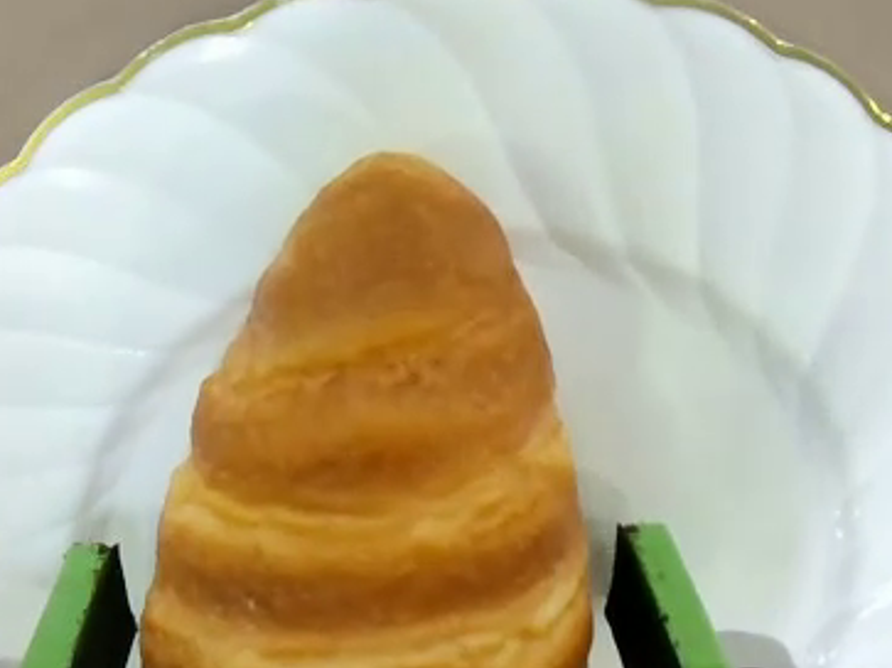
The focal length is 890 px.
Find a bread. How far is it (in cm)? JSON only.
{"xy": [372, 470], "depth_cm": 10.8}
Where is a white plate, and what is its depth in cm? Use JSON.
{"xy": [765, 271], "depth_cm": 12.6}
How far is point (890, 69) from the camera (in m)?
0.122
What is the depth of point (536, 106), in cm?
12.2
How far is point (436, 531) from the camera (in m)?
0.107
